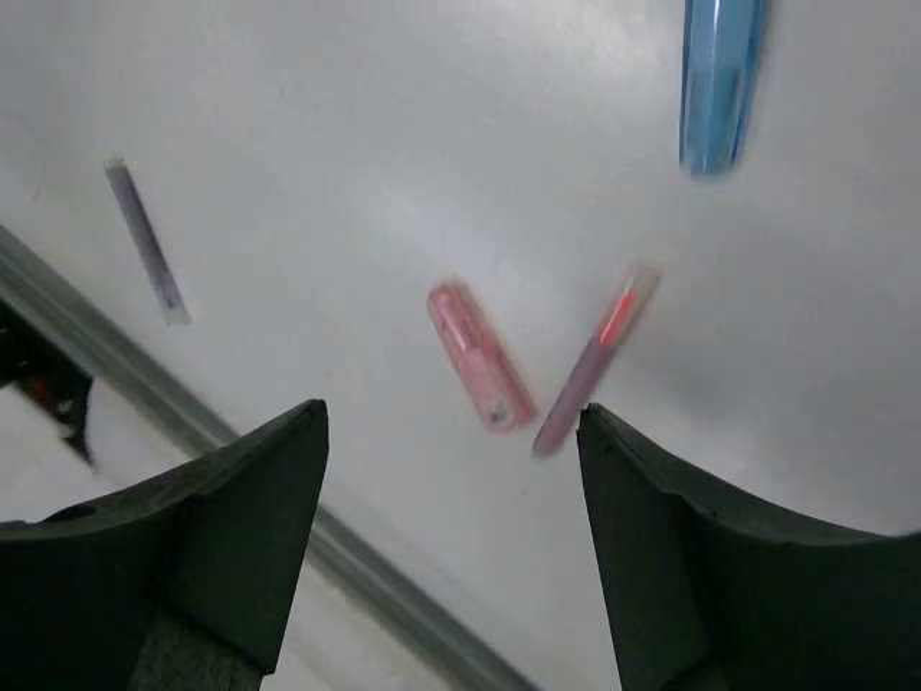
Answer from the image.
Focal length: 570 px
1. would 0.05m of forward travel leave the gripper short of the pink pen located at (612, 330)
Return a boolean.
true
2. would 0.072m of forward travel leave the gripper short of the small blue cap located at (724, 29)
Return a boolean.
true
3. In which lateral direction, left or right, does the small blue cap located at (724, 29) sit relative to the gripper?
Going by the photo, right.
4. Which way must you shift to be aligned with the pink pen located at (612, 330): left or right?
Confirmed: right.
